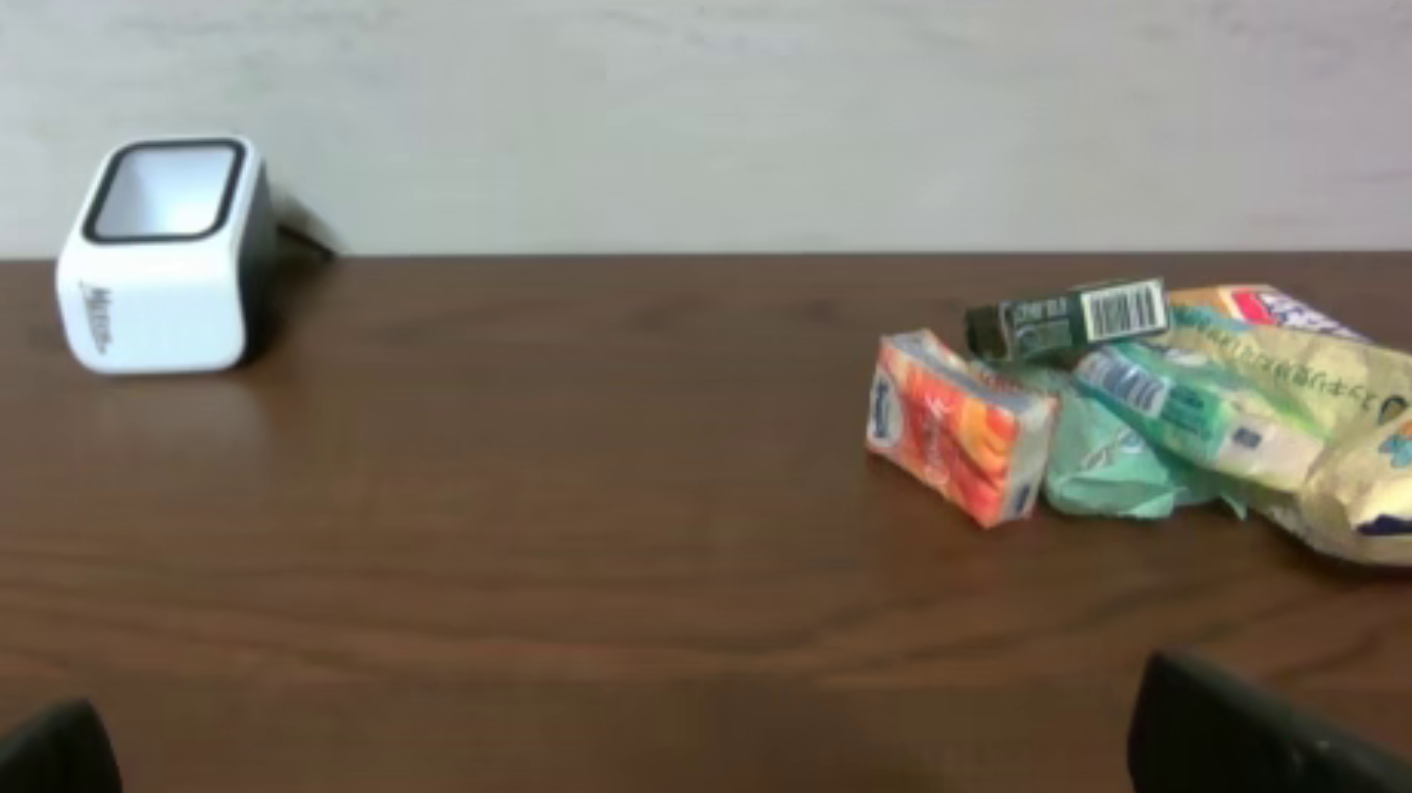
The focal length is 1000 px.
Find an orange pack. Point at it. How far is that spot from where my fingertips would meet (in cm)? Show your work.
Where the fingertips would meet: at (595, 770), depth ≈ 9.5 cm
Orange pack: at (957, 433), depth ≈ 36.9 cm
Ahead = object depth - fingertip depth = 36.9 - 9.5 = 27.4 cm
Right of the fingertips ≈ 13.4 cm
Down from the fingertips ≈ -2.5 cm
Straight-line distance = √(ahead² + right² + down²) = √(27.4² + 13.4² + (-2.5)²) = 30.6 cm
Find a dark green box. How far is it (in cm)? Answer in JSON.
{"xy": [1067, 319], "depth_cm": 39.2}
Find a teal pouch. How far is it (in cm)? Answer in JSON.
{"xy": [1110, 466], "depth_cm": 37.0}
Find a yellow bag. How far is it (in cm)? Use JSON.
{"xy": [1385, 442], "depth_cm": 31.8}
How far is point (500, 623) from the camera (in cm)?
34.4
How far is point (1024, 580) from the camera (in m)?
0.36
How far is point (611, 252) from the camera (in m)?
0.62
